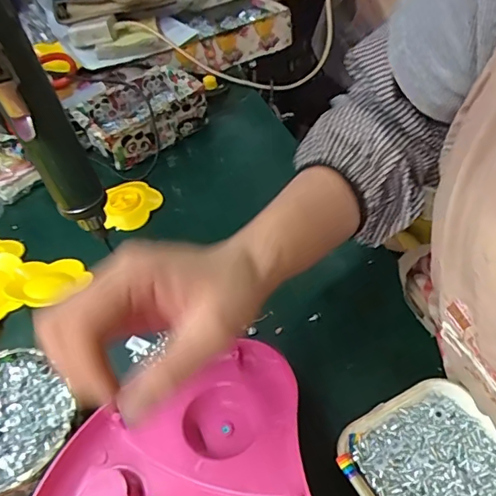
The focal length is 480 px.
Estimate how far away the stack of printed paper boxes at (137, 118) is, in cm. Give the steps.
Edge pixels: (87, 146), (201, 82)
True size ≈ 16.6 cm
Size in pixels = √((201 - 87)² + (146 - 82)²) = 131 px
Distance = focal length × true size / size in pixels = 480 × 16.6 / 131 = 60.8 cm
